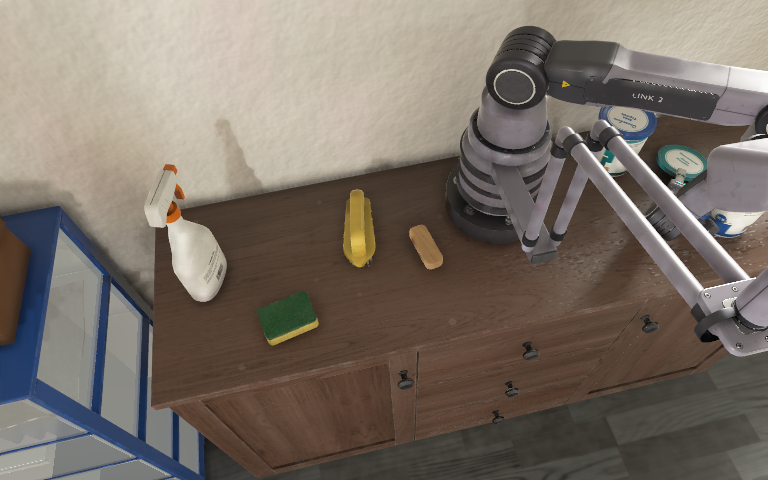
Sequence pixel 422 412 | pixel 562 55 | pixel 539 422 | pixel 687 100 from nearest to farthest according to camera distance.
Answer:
pixel 687 100
pixel 562 55
pixel 422 412
pixel 539 422

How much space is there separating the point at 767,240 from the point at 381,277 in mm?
755

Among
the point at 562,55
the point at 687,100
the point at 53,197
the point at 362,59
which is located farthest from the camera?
the point at 53,197

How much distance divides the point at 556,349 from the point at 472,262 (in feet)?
1.003

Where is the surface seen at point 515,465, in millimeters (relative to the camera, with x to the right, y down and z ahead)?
(388, 665, 1574)

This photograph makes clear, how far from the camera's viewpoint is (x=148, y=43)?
0.824m

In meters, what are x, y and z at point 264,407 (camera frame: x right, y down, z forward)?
(-0.242, 0.339, 1.081)

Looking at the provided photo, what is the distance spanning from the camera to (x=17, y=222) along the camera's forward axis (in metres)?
1.033

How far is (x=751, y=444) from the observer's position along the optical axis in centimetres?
158.2

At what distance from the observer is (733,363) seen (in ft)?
5.644

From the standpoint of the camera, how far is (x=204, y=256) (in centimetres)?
94.1

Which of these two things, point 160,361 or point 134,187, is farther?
point 134,187

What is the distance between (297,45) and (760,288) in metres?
0.737

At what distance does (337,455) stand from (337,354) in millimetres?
687

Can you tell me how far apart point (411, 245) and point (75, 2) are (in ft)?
2.215

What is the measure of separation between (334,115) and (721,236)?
2.593 ft

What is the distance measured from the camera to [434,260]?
100.3 centimetres

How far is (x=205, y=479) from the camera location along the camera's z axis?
158.3 cm

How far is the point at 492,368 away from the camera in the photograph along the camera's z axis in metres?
1.169

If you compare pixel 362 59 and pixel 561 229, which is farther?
pixel 362 59

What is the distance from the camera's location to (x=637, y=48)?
1.053 metres

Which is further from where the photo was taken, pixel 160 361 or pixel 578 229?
pixel 578 229

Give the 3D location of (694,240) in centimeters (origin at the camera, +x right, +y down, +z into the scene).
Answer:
(29.2, 0.0, 50.2)
